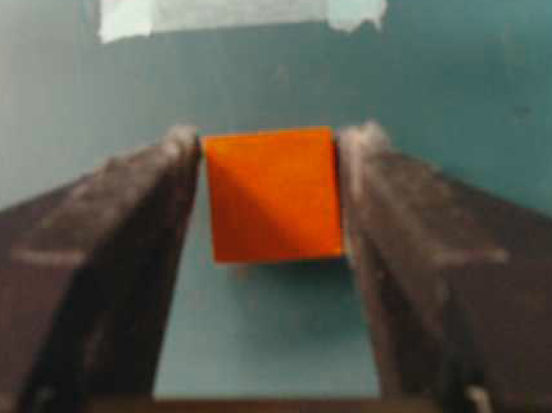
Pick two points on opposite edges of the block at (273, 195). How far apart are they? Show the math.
True size: about 2.5 cm
Opposite edges: (268, 133), (279, 260)
Apparent size = sqrt((279 - 268)^2 + (260 - 133)^2) = 127 px
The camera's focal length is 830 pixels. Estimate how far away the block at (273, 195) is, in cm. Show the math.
Depth = focal length * true size / apparent size = 830 * 2.5 / 127 = 16.3 cm
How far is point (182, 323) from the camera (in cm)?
17.7
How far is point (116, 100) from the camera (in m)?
0.186
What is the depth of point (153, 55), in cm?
18.8
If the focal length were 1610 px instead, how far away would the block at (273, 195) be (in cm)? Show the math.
Depth = focal length * true size / apparent size = 1610 * 2.5 / 127 = 31.7 cm
